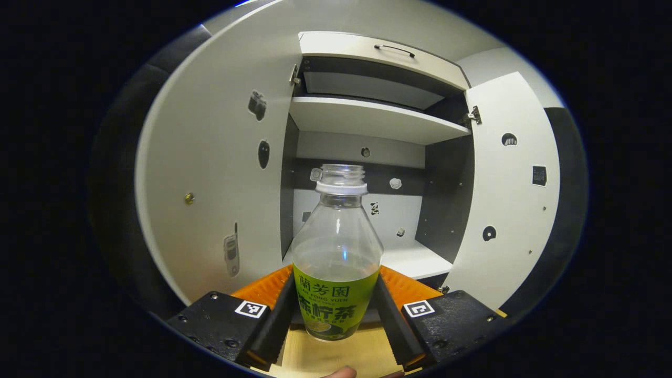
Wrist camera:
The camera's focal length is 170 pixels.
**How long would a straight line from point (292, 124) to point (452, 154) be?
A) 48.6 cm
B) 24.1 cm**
A

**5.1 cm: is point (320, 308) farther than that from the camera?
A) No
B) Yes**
B

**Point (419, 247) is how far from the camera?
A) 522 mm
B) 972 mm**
A

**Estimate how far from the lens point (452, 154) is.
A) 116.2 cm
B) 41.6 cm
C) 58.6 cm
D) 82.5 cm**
B

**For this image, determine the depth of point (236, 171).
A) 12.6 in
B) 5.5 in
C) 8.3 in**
B

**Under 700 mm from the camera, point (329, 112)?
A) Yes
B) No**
A

